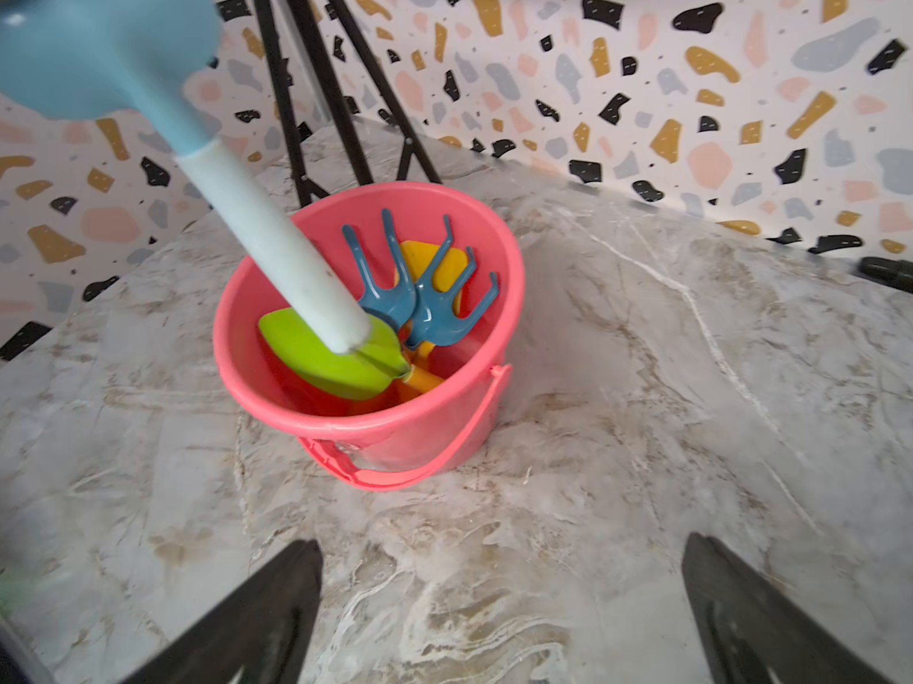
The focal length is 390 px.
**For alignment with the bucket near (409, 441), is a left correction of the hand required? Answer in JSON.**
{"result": true}

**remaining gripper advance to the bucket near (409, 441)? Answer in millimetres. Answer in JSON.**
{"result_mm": 138}

